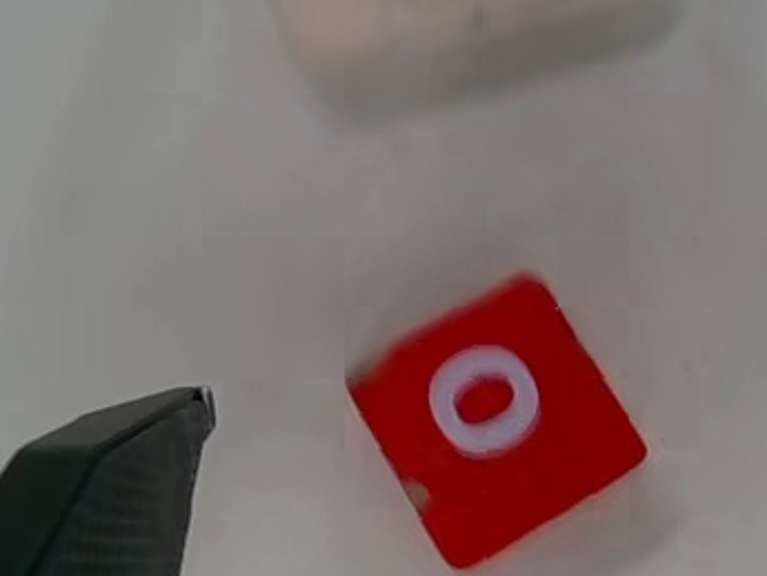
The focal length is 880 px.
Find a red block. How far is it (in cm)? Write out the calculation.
Location: (494, 414)
Opposite edges: (436, 320), (553, 517)
Size in pixels = √((553 - 436)² + (517 - 320)²) = 229 px
Real size ≈ 3.4 cm
Distance from the camera = focal length · real size / size in pixels = 880 · 3.4 / 229 = 13.1 cm
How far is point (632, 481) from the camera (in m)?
0.133
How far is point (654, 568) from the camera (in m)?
0.130
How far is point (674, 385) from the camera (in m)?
0.137
